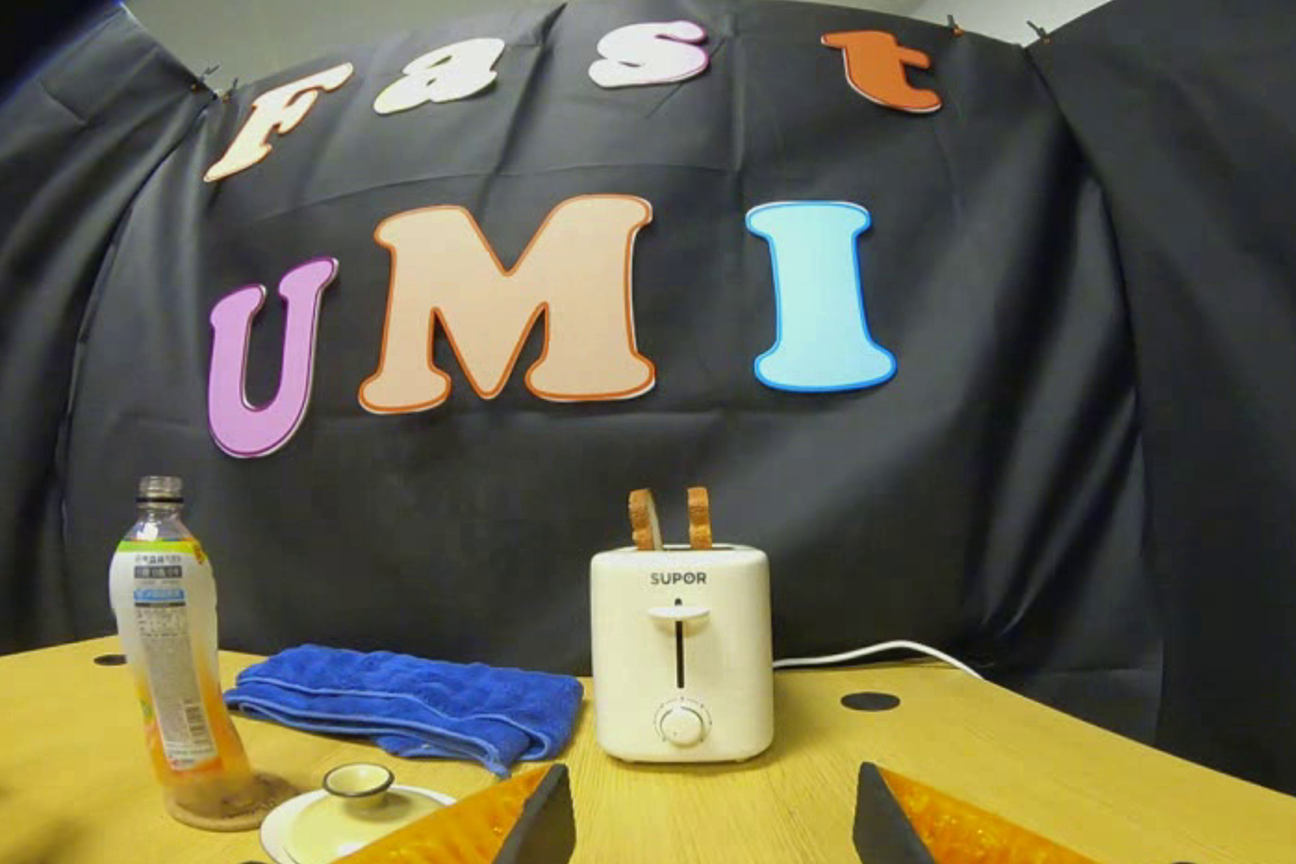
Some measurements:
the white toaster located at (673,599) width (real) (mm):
126
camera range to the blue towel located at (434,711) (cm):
41.3
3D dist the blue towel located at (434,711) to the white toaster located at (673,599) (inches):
9.0
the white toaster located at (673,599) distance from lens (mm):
392
